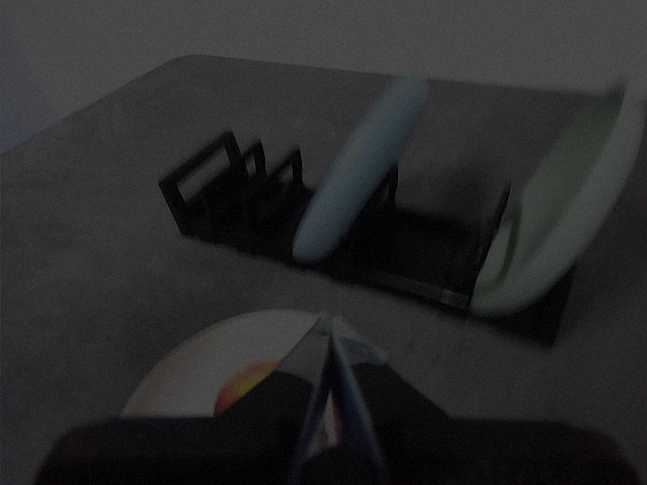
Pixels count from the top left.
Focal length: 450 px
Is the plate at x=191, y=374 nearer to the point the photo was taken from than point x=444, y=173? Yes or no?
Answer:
Yes
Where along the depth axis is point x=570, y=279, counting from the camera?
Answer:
Its depth is about 0.320 m.
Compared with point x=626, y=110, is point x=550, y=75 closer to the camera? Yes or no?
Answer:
No
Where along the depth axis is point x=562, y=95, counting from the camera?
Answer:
0.659 m, roughly.
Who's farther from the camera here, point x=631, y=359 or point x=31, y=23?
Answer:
Point x=31, y=23.
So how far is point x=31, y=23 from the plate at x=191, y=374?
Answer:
Close to 1.254 m.
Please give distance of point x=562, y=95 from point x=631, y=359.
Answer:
Looks like 0.446 m.
